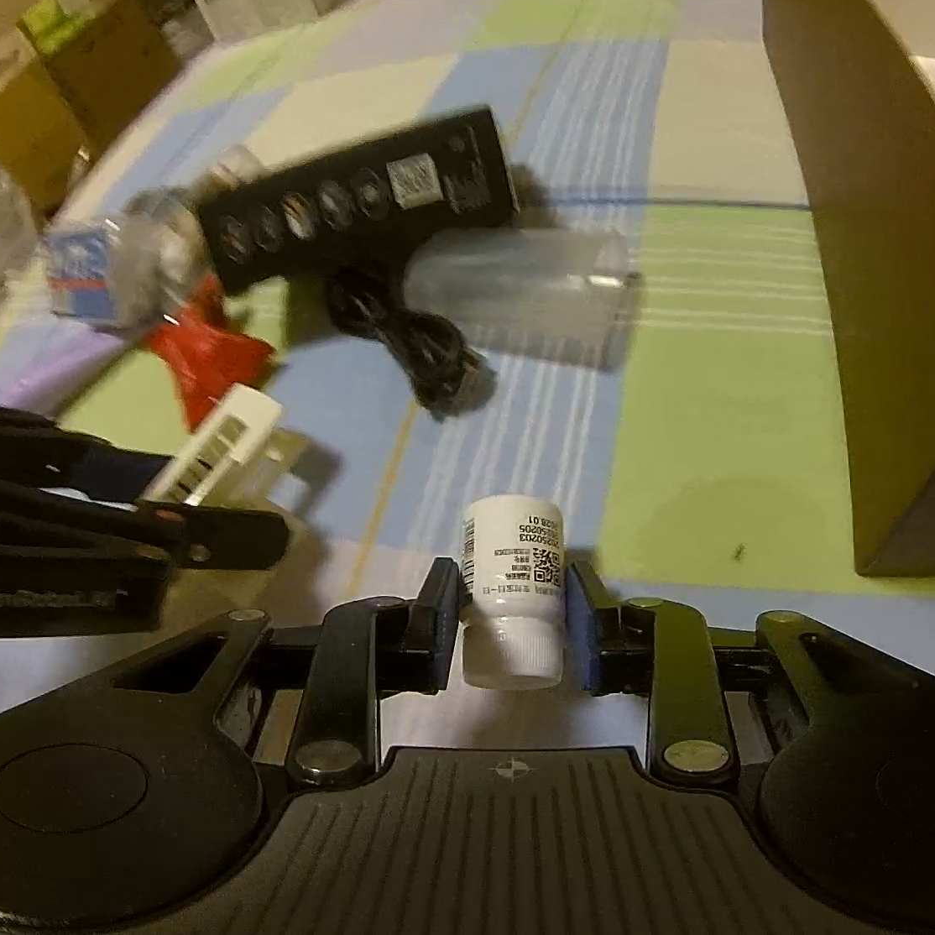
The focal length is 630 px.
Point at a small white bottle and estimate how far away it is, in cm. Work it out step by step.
Location: (513, 599)
Edge pixels: (513, 494), (513, 691)
Size in the image = 691 - 494 = 197 px
Physical size ≈ 4.2 cm
Distance = focal length × physical size / size in the image = 630 × 4.2 / 197 = 13.4 cm
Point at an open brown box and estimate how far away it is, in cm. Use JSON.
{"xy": [932, 197], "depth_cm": 10.0}
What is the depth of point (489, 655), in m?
0.121
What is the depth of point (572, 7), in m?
0.398
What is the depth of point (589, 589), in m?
0.115
